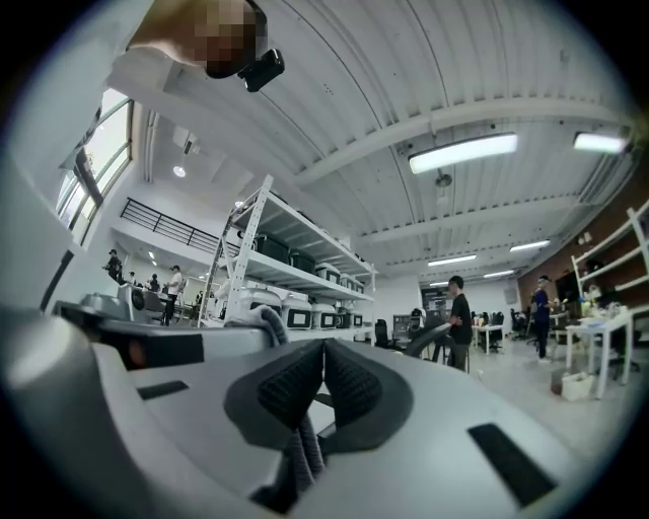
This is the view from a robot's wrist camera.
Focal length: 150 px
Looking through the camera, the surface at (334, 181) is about 6.7 feet away.
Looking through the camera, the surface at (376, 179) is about 6.3 feet away.
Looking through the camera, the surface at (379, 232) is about 10.3 feet away.
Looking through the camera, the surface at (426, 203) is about 7.1 feet away.
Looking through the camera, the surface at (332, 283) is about 4.7 feet away.
